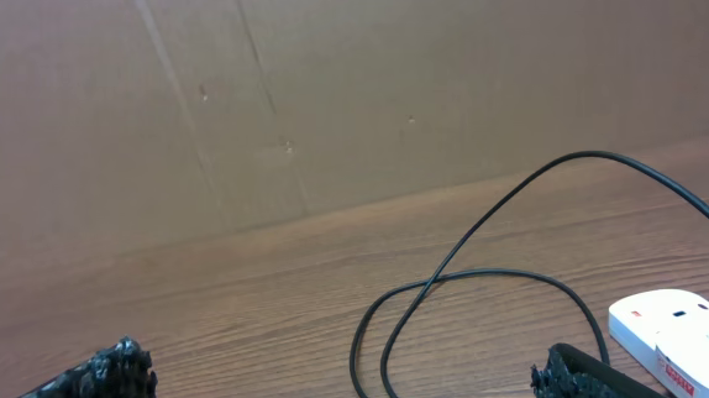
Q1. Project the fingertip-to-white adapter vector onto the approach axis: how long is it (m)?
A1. 0.108

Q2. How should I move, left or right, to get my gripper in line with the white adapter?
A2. right

